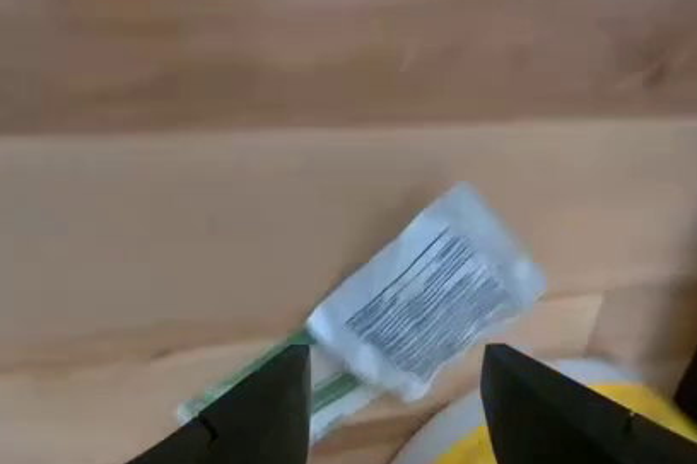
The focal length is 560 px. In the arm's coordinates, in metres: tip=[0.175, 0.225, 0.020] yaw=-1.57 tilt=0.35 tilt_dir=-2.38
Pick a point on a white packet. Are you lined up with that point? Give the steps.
White packet: at (426, 309)
Going straight down, the gripper lands at: (359, 270)
Gap right in the image ~ 0.019 m
Gap up in the image ~ -0.015 m
Image right, in the arm's axes = (cos(yaw), sin(yaw)) = (cos(-1.57), sin(-1.57)) = (0.001, -1.000)
Image up, in the arm's axes = (-sin(yaw), cos(yaw)) = (1.000, 0.001)
Move = gap right * image right + gap up * image up = 0.019 * (0.001, -1.000) + (-0.015) * (1.000, 0.001) = (-0.015, -0.019) m
Goal = tip + move = (0.175, 0.225) + (-0.015, -0.019) = (0.160, 0.206) m
Distance to move = sqrt((-0.015)**2 + (-0.019)**2) = 0.024 m
Lined up (within 0.02 m)? 0.024 >= 0.02, so no
